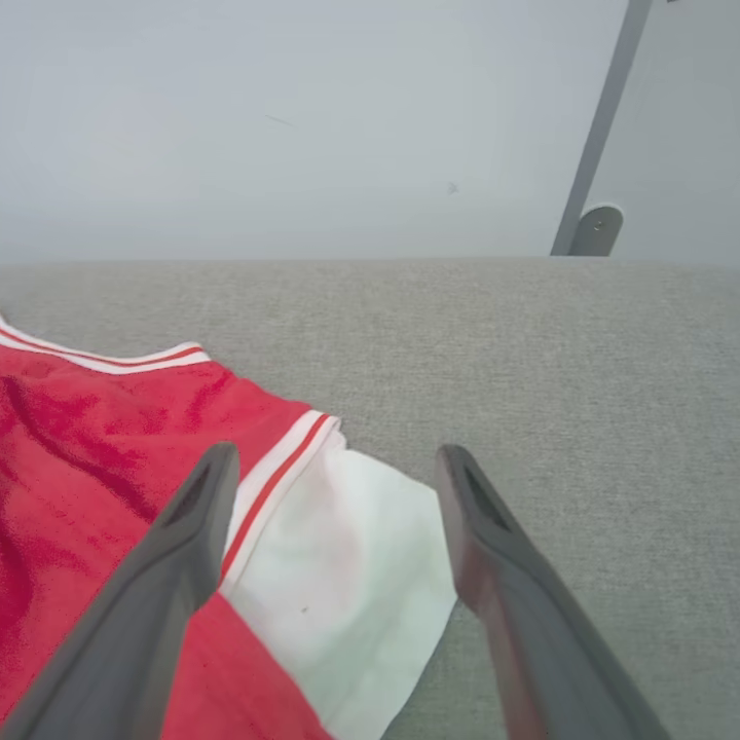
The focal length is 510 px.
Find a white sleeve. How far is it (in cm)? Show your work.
Position in the image: (342, 589)
Edges: (260, 532), (434, 647)
Apparent span = √((434 - 260)² + (647 - 532)²) = 209 px
Physical span ≈ 7.7 cm
Depth = focal length × physical span / apparent span = 510 × 7.7 / 209 = 18.8 cm
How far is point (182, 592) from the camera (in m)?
0.077
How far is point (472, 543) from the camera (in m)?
0.085
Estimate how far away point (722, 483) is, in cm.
21.7
